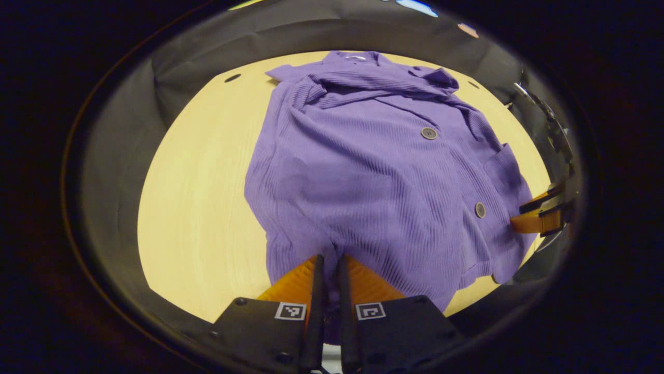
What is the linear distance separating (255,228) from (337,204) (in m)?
0.088

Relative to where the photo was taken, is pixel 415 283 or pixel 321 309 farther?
pixel 415 283

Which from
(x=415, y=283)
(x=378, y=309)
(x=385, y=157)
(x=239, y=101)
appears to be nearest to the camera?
(x=378, y=309)

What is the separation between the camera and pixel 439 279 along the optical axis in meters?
0.116

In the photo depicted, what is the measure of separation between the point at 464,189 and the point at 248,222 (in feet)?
0.820

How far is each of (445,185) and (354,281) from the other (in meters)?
0.143

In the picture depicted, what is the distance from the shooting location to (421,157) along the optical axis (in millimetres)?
172

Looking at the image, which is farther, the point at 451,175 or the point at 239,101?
the point at 239,101

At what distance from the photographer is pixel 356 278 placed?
10.2 cm

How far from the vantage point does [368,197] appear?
0.155 metres

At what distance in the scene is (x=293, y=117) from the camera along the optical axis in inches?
7.61

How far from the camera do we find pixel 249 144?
199 mm

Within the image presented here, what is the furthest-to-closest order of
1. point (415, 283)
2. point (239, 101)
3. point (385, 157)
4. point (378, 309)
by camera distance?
point (239, 101) > point (385, 157) > point (415, 283) > point (378, 309)

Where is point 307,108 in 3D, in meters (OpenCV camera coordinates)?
(-0.034, -0.133, 0.206)

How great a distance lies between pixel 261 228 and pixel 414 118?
253 millimetres

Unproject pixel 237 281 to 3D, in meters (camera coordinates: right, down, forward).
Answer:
(-0.099, 0.108, 0.130)

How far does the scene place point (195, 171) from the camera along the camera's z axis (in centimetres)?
18.8

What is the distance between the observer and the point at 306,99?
206 mm

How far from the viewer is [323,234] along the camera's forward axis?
0.145 meters

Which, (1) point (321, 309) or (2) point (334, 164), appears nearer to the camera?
(1) point (321, 309)

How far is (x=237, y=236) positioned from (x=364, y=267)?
0.131 m

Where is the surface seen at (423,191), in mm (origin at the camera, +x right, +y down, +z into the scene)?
(94, 0, 152)

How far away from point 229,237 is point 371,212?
15.1 cm
